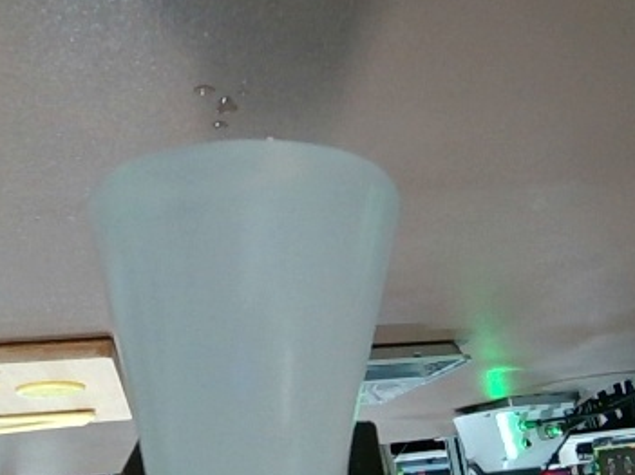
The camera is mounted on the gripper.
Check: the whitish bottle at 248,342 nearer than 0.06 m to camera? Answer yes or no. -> No
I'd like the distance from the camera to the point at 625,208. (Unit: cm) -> 42.4
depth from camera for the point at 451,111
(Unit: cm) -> 28.7
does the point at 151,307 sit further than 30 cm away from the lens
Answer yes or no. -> No
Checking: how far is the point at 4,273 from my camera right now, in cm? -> 40.3
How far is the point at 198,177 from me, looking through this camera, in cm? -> 14.1
